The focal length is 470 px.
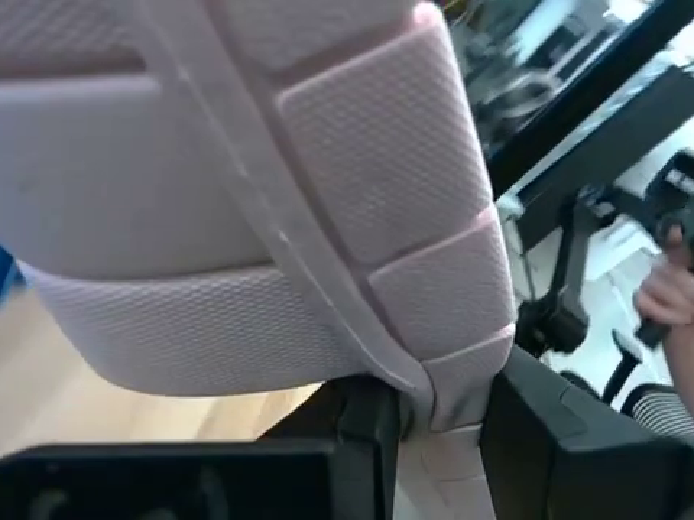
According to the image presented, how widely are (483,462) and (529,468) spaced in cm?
2.3

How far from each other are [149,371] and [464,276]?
0.05 meters

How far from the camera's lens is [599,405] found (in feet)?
0.21

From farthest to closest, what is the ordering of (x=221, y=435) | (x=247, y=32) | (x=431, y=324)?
(x=221, y=435)
(x=431, y=324)
(x=247, y=32)

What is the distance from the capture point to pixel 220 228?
2.52 inches

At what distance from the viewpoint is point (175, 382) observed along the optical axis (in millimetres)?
81

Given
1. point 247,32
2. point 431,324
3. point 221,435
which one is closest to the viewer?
point 247,32

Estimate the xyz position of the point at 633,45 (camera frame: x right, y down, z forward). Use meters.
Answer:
(0.328, -0.246, 0.506)

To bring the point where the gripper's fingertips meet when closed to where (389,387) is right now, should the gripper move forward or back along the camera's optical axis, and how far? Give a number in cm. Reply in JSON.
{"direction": "back", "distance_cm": 2.8}

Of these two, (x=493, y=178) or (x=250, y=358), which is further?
(x=493, y=178)

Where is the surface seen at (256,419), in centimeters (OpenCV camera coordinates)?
(-8.4, 15.1, 45.0)

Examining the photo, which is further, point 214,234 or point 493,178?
point 493,178

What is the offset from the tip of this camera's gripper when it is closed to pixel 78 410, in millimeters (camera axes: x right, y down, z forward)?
(-219, 93, 256)

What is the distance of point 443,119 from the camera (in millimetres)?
57

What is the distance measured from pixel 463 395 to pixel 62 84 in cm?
7.3

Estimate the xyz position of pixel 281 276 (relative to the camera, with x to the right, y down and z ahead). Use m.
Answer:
(-0.009, 0.002, 0.067)

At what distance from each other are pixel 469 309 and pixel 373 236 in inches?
0.80

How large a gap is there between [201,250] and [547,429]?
0.05 m

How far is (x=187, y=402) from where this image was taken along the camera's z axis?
42.1 cm

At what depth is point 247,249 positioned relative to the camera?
66mm

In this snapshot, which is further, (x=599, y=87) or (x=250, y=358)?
(x=599, y=87)

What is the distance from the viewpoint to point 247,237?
65 mm

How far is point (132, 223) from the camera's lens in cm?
6.4

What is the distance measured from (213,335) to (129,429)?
0.36 meters

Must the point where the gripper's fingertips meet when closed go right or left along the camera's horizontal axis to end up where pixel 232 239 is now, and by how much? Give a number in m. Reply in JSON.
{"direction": "left", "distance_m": 0.035}

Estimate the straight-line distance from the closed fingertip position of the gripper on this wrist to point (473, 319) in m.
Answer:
0.04

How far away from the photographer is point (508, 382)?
7.7 centimetres
